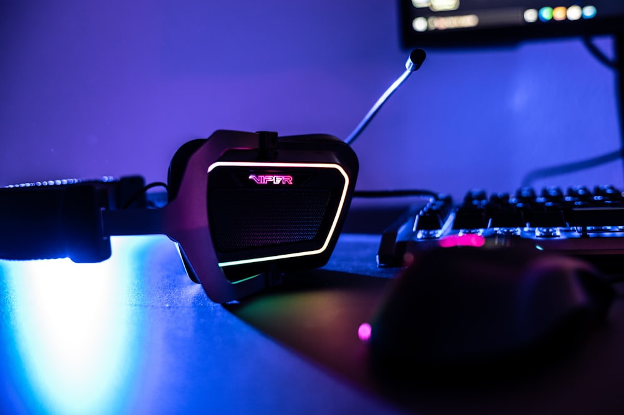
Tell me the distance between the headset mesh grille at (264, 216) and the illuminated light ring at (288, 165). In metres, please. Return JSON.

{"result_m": 0.031}

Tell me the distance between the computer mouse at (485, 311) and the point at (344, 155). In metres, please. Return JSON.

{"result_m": 0.169}

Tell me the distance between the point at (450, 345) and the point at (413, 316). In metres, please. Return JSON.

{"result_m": 0.018}

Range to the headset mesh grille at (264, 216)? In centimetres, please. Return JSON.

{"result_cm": 42.1}

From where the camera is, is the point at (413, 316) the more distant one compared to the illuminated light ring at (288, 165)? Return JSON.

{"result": false}

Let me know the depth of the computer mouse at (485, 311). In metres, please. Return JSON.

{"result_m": 0.292}

